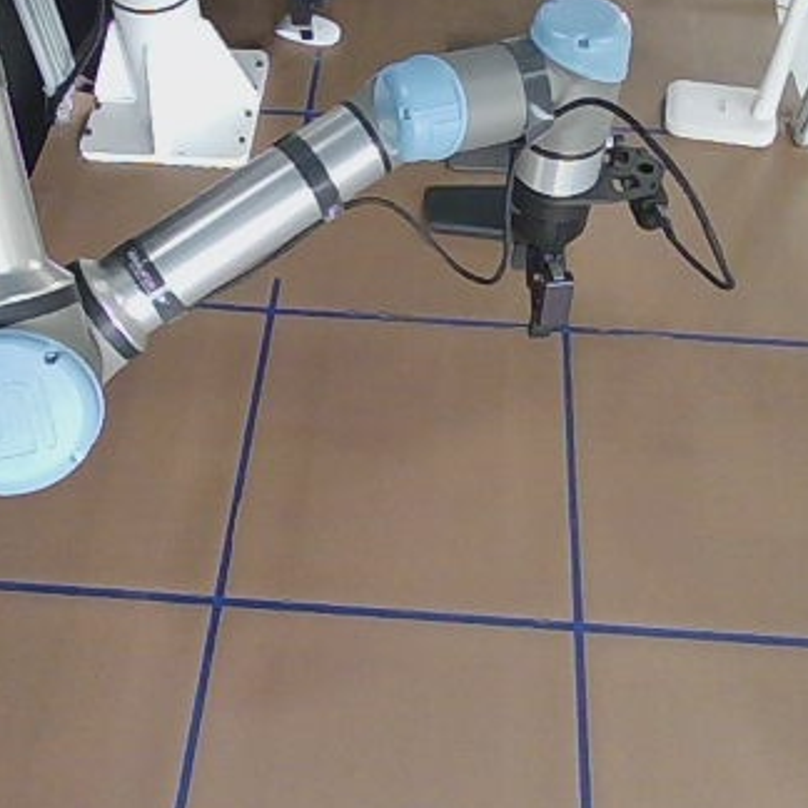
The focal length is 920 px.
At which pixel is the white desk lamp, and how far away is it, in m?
(726, 113), 1.448 m
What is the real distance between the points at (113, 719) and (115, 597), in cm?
13.0
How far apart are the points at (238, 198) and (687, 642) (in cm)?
67.0
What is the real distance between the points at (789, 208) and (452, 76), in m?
0.89
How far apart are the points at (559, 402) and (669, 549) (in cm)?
22.3
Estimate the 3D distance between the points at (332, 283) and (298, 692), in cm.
54.7
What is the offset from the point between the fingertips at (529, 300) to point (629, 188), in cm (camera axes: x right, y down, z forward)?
6.8, -9.2, -13.0
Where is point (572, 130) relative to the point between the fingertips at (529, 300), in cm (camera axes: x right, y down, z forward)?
0.2, -12.3, -21.3
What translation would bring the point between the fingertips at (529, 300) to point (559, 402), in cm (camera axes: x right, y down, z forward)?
7.2, 11.8, 23.1
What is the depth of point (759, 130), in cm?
143.1
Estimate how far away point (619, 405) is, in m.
1.17
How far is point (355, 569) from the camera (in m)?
1.04
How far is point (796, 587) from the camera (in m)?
1.03
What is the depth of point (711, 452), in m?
1.13
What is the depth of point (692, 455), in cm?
112.7
